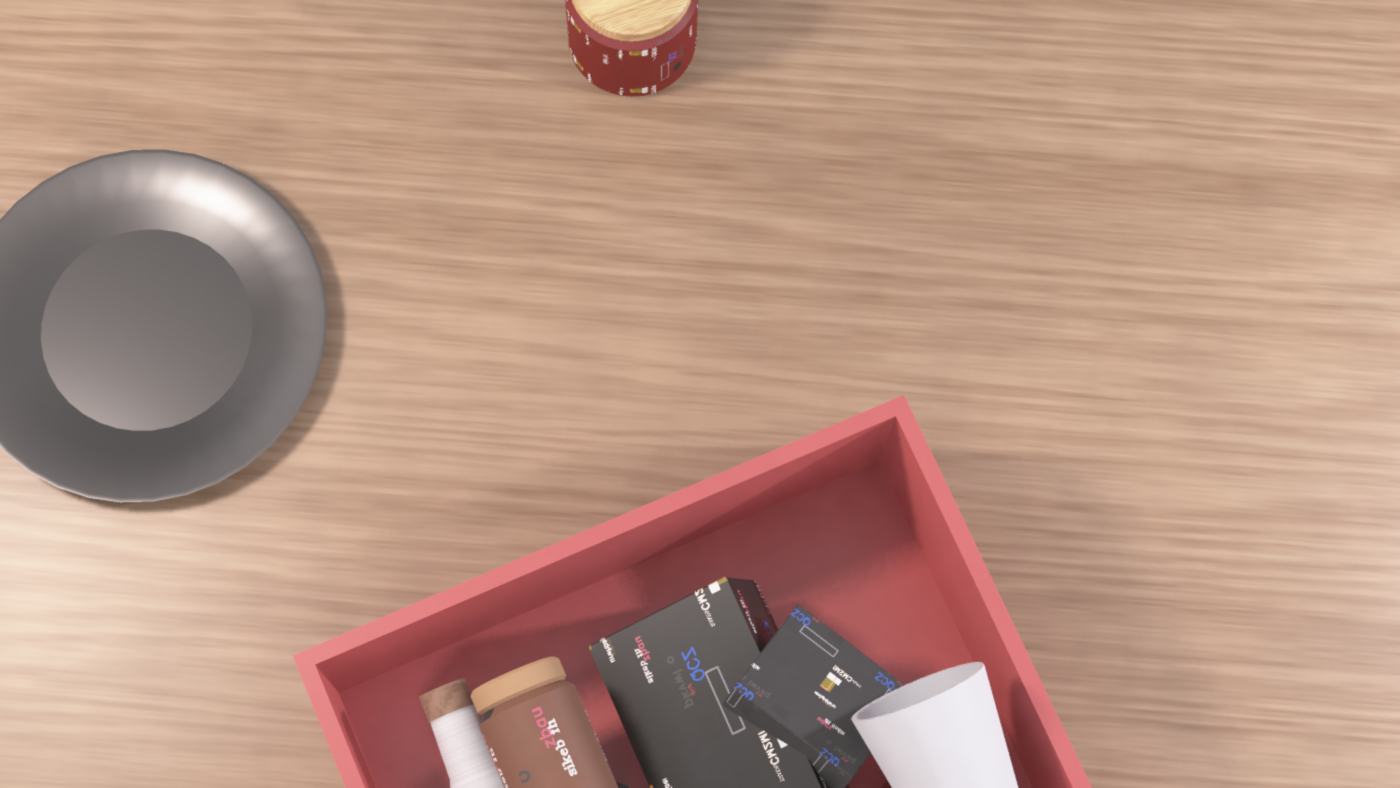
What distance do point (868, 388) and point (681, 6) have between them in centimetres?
27.9

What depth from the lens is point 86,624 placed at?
158.3 centimetres

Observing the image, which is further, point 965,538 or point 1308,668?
point 1308,668

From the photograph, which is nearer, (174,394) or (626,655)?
(626,655)

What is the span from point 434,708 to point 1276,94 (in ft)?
2.334

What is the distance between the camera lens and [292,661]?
158.0 cm

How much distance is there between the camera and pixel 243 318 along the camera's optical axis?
5.362 feet

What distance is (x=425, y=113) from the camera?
1679mm

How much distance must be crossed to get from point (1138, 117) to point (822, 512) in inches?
13.96

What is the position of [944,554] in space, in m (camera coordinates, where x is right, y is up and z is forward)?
(0.152, -0.100, 1.535)

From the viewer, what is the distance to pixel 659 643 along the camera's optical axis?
1510mm

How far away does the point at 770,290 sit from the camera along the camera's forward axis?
165.1 cm

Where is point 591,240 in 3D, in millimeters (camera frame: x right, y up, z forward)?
(-73, 103, 1658)

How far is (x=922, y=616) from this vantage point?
1.593 m

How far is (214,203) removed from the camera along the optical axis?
5.401 feet

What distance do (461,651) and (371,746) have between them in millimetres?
82
